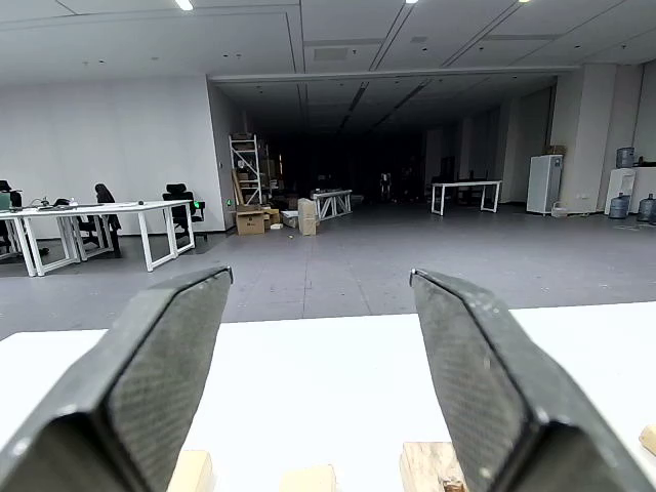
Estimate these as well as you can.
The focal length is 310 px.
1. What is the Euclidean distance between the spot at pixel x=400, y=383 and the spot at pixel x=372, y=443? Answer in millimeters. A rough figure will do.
Approximately 83 mm
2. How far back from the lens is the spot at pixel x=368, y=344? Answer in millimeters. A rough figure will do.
Approximately 401 mm
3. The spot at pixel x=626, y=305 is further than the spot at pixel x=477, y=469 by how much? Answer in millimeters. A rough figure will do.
Approximately 416 mm
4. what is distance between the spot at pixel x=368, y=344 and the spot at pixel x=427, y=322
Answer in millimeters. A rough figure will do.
Approximately 330 mm
